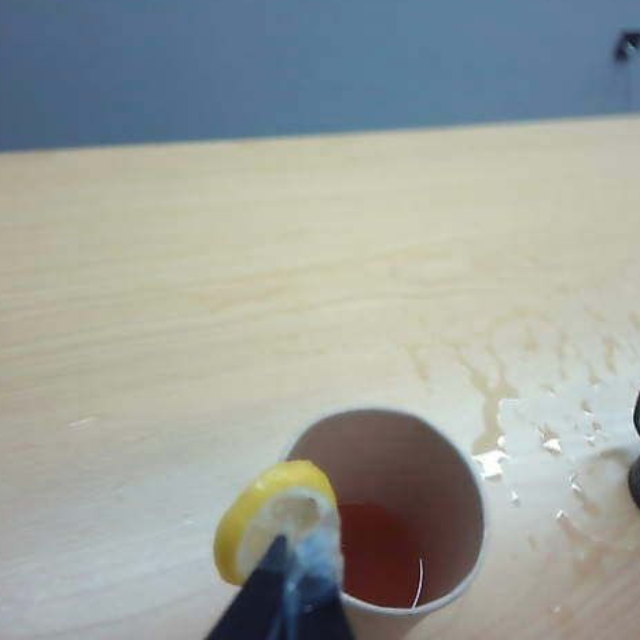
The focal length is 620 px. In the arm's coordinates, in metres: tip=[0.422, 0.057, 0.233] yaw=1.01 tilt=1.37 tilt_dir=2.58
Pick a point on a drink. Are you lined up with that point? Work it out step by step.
Drink: pixel (383, 556)
Spot straight below the gripper: below the picture
Gap right in the picture ≈ 0.030 m
Gap up in the picture ≈ 0.085 m
Picture right, in the arm's axes = (cos(yaw), sin(yaw)) = (cos(1.01), sin(1.01)) = (0.532, 0.847)
Picture up, in the arm's axes = (-sin(yaw), cos(yaw)) = (-0.847, 0.532)
Move = gap right × picture right + gap up × picture up = 0.030 × (0.532, 0.847) + 0.085 × (-0.847, 0.532) = (-0.056, 0.071) m
New position = tip + move = (0.422, 0.057) + (-0.056, 0.071) = (0.366, 0.128) m
Distance to move = √((-0.056)² + 0.071²) = 0.090 m
Lined up (within 0.02 m)? 0.090 ≥ 0.02, so no
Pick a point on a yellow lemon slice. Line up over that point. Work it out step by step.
Yellow lemon slice: pixel (289, 501)
Spot straight below the gripper: below the picture
Gap right in the picture ≈ -0.007 m
Gap up in the picture ≈ 0.063 m
Picture right, in the arm's axes = (cos(yaw), sin(yaw)) = (cos(1.01), sin(1.01)) = (0.532, 0.847)
Picture up, in the arm's axes = (-sin(yaw), cos(yaw)) = (-0.847, 0.532)
Move = gap right × picture right + gap up × picture up = -0.007 × (0.532, 0.847) + 0.063 × (-0.847, 0.532) = (-0.057, 0.028) m
New position = tip + move = (0.422, 0.057) + (-0.057, 0.028) = (0.365, 0.085) m
Distance to move = √((-0.057)² + 0.028²) = 0.064 m
Lined up before moving (within 0.02 m)? 0.064 ≥ 0.02, so no
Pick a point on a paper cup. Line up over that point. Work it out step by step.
Paper cup: pixel (386, 458)
Spot straight below the gripper: below the picture
Gap right in the picture ≈ 0.028 m
Gap up in the picture ≈ 0.104 m
Picture right, in the arm's axes = (cos(yaw), sin(yaw)) = (cos(1.01), sin(1.01)) = (0.532, 0.847)
Picture up, in the arm's axes = (-sin(yaw), cos(yaw)) = (-0.847, 0.532)
Move = gap right × picture right + gap up × picture up = 0.028 × (0.532, 0.847) + 0.104 × (-0.847, 0.532) = (-0.073, 0.079) m
New position = tip + move = (0.422, 0.057) + (-0.073, 0.079) = (0.349, 0.136) m
Distance to move = √((-0.073)² + 0.079²) = 0.108 m
Lined up before moving (within 0.02 m)? 0.108 ≥ 0.02, so no
